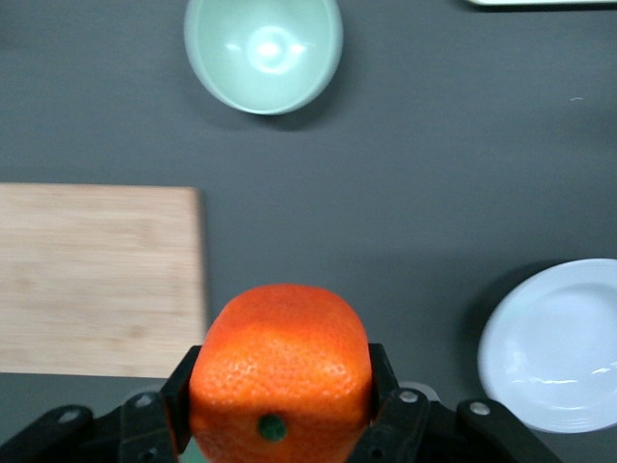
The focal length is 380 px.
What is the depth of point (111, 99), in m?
0.406
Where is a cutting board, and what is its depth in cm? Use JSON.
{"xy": [103, 289], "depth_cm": 44.2}
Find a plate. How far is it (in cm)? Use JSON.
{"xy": [547, 352], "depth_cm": 44.4}
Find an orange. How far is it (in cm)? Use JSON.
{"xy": [280, 386], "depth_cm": 11.4}
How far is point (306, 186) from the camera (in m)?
0.420
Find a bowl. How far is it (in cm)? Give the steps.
Location: (264, 55)
Edge pixels: (188, 57), (339, 57)
Span in the image = 339 - 188 = 151 px
Actual span ≈ 14.1 cm
Distance = focal length * actual span / span in the image = 380 * 14.1 / 151 = 35.5 cm
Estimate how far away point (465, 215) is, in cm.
42.3
